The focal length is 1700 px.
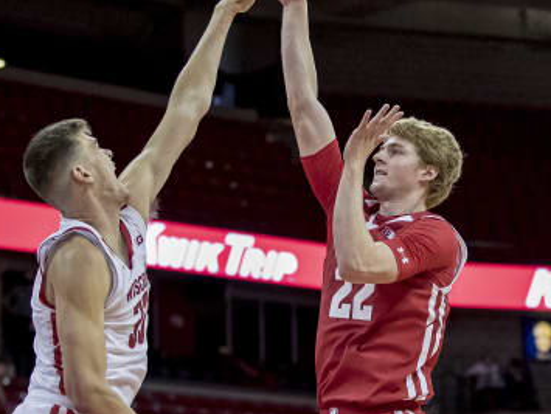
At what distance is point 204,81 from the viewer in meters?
6.43

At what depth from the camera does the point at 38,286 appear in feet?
17.9

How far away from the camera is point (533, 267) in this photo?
26.7 metres

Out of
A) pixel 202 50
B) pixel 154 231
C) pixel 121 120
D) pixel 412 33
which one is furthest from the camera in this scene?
pixel 412 33

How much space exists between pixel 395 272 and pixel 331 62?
2602 cm

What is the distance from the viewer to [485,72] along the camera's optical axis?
32.5 metres

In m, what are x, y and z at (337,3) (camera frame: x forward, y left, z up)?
(28.80, -1.05, 3.44)

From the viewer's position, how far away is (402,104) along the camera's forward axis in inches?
1207

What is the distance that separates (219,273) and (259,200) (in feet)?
9.65

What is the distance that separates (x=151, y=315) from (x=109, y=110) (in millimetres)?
3302

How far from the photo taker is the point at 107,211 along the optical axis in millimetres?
5547

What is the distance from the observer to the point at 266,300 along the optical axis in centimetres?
2848

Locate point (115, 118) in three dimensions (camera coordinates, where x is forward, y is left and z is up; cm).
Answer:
(2668, 250, 138)

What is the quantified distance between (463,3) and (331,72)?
287 centimetres

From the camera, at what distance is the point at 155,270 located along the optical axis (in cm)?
2485

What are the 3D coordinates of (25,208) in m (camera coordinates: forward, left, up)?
(21.98, 3.21, -0.02)

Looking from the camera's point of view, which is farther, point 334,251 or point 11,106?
point 11,106

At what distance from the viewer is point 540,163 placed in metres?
30.3

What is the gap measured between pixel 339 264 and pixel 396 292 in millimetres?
434

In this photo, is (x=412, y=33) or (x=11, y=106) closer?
(x=11, y=106)

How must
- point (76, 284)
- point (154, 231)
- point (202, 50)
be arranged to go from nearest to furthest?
point (76, 284)
point (202, 50)
point (154, 231)

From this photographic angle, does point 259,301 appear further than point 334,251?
Yes

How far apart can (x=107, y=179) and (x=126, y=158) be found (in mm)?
19143
